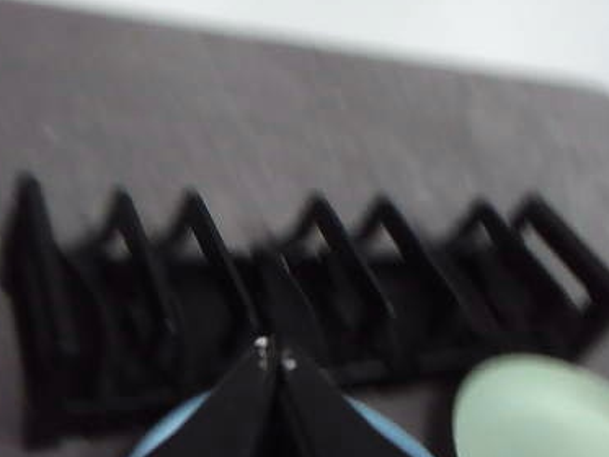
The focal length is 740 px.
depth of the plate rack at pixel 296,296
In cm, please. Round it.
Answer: 49 cm
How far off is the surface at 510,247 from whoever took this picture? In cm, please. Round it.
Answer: 56 cm
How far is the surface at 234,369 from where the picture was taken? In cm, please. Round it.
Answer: 12 cm
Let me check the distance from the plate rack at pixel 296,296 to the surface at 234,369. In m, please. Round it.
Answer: 0.37 m
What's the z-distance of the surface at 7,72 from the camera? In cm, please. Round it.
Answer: 60 cm
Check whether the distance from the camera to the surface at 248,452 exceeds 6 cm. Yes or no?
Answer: Yes
